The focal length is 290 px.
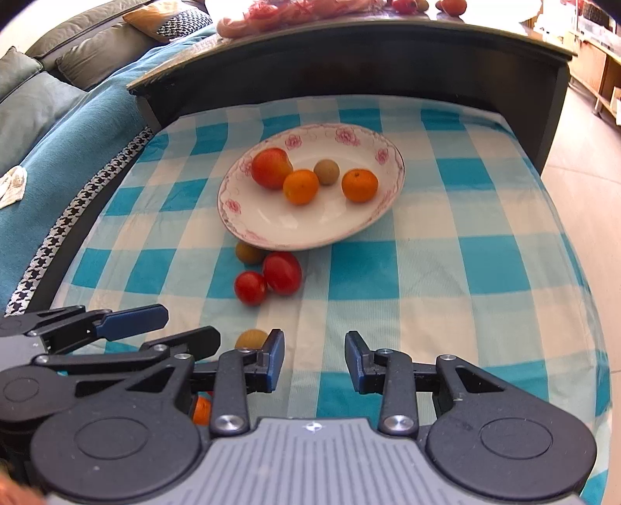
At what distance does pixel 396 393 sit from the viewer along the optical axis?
7.0 centimetres

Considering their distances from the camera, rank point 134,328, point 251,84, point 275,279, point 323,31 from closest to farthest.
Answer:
point 134,328 → point 275,279 → point 323,31 → point 251,84

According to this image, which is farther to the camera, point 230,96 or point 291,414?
point 230,96

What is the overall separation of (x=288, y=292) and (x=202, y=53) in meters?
0.330

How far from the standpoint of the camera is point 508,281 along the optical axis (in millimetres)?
193

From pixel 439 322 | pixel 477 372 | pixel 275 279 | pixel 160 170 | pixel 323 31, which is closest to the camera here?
pixel 477 372

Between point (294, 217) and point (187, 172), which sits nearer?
point (294, 217)

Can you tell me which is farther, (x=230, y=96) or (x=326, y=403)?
(x=230, y=96)

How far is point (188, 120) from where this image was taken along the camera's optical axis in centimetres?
38.1

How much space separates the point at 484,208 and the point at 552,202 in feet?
0.292

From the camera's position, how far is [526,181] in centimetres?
23.7

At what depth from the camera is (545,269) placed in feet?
0.611

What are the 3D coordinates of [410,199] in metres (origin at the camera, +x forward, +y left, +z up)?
(0.261, -0.093, 0.068)

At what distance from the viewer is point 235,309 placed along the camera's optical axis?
0.237 m

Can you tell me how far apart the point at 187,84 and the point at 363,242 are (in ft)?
1.143

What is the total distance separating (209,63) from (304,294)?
0.327m

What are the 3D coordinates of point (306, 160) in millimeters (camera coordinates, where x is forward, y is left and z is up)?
(311, 7, 124)

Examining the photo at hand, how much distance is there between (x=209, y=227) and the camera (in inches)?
11.70

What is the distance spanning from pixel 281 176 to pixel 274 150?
2.9cm

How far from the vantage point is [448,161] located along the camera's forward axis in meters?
0.279

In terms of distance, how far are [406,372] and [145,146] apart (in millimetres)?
515

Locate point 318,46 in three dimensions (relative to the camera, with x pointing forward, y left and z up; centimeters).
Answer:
(27.4, -0.7, 27.1)

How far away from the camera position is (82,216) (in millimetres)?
315
